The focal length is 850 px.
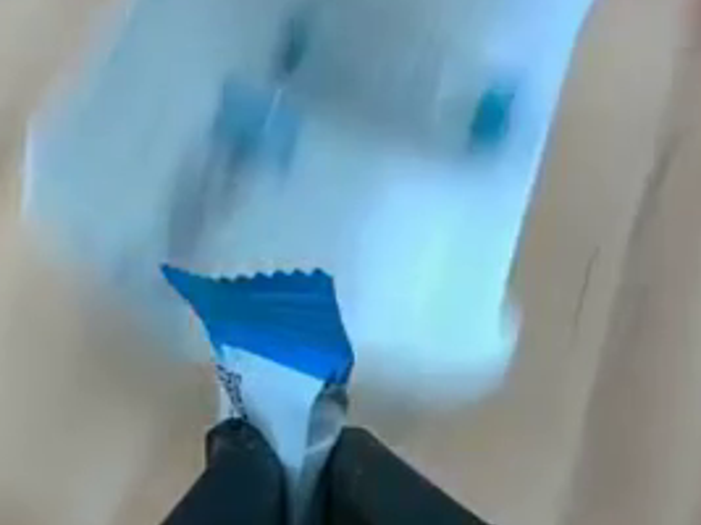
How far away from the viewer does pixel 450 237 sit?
0.320 meters

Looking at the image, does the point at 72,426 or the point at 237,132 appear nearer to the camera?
the point at 72,426

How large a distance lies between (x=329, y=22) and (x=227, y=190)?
0.282ft

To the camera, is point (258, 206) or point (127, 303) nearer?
point (127, 303)

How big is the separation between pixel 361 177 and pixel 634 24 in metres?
0.157

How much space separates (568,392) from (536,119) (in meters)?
0.094

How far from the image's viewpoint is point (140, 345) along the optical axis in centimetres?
27.9

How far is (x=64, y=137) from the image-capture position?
23.1 cm

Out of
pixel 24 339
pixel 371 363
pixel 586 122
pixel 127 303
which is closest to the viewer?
pixel 127 303

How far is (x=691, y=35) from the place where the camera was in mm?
399

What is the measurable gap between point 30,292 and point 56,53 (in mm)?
104

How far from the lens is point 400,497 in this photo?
0.085m

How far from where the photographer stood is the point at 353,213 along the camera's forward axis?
1.031ft

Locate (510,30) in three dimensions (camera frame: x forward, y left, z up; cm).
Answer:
(35.2, -6.0, 9.0)

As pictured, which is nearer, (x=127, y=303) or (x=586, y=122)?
(x=127, y=303)

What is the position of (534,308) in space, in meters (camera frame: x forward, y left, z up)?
(0.320, -0.064, -0.017)

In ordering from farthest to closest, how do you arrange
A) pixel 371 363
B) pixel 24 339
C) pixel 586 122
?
pixel 586 122 → pixel 371 363 → pixel 24 339

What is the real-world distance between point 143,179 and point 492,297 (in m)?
0.127

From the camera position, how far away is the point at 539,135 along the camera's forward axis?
0.937 feet

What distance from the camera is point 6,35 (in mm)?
326

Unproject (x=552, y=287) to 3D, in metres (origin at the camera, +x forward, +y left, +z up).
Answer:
(0.325, -0.072, -0.010)

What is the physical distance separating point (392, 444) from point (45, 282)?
0.130m

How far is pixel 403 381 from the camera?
289mm
